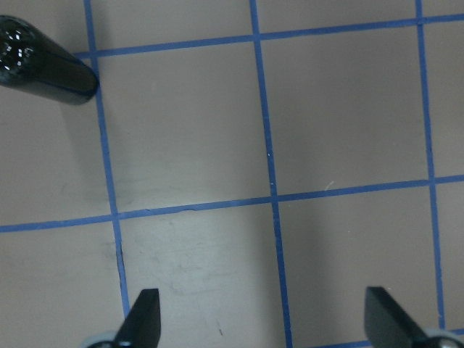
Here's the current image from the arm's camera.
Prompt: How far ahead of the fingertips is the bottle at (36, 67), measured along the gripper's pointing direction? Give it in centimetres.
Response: 19.9 centimetres

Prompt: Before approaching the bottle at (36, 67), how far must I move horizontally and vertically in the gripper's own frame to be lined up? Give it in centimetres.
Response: 21.5 centimetres left, 14.8 centimetres up

